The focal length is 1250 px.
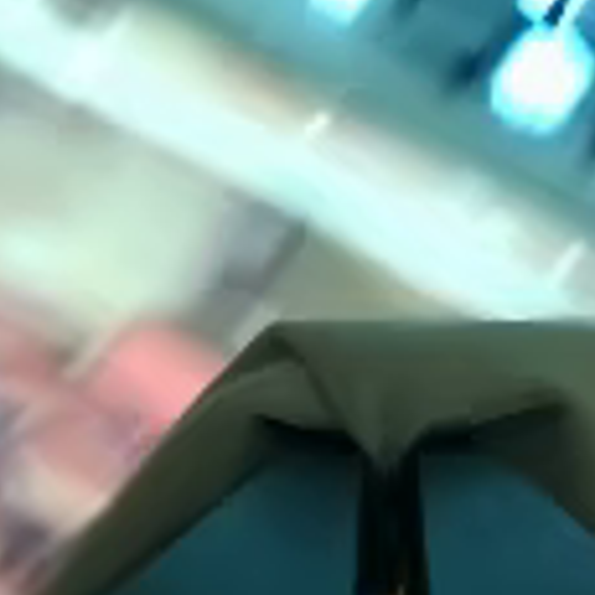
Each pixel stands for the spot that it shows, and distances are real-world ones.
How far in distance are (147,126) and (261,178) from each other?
8.9 cm

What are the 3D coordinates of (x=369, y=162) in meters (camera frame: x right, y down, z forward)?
(0.057, -0.106, 0.974)

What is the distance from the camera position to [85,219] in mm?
772

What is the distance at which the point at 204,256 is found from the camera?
2.598ft

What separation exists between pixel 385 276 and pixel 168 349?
0.203 m

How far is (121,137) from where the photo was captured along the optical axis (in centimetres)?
85.9

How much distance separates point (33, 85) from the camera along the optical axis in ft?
2.844

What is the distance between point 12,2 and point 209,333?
1.195ft

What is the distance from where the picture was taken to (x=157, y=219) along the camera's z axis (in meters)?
0.803

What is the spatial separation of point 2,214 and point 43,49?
21.4 cm

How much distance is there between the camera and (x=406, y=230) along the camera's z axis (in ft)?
3.002

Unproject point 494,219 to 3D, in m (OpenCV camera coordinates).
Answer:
(0.156, -0.062, 0.982)

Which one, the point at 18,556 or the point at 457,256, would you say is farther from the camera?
the point at 457,256

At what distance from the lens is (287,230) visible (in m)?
0.852

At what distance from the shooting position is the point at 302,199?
89.1cm

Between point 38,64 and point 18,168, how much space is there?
0.137 metres

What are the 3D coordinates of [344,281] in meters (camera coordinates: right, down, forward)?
(0.031, -0.010, 0.833)

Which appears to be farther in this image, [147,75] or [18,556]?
[147,75]

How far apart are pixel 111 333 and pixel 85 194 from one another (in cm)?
12.9

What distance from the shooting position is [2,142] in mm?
800
